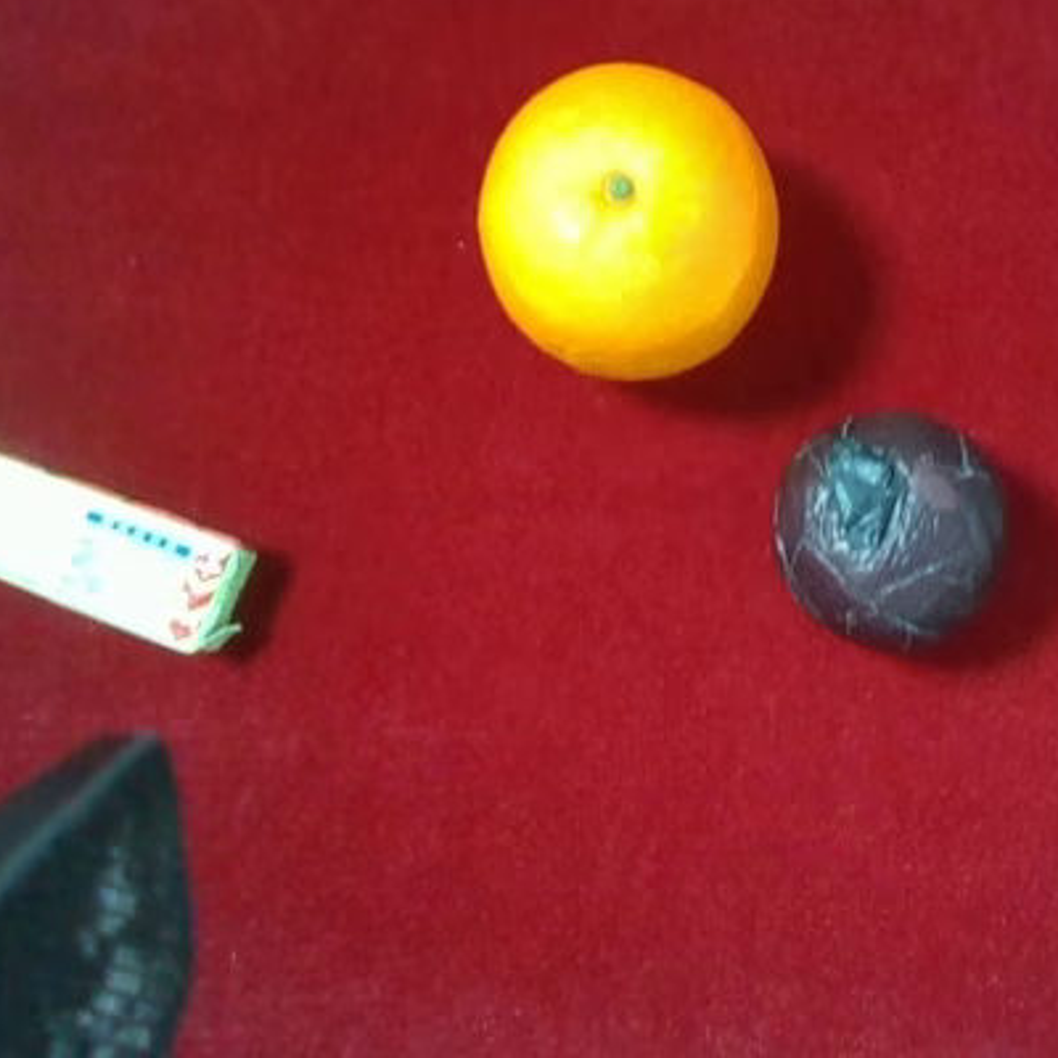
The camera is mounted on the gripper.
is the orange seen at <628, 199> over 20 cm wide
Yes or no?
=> No
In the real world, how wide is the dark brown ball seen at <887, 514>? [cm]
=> 5.5 cm
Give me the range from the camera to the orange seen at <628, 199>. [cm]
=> 37.0 cm
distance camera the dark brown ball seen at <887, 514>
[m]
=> 0.378 m
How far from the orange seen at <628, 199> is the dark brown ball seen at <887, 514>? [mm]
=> 95 mm
